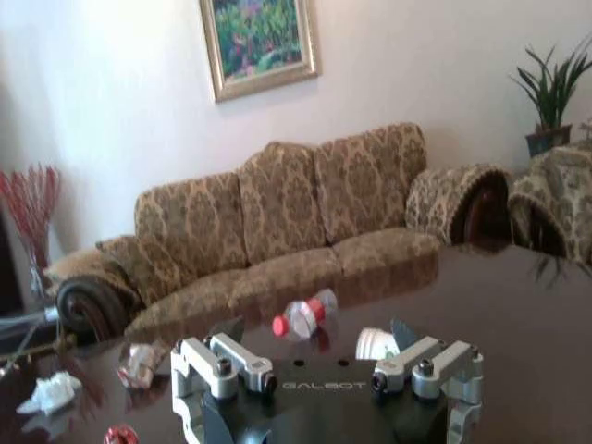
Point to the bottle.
(301, 317)

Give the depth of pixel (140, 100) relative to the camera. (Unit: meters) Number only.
2.26

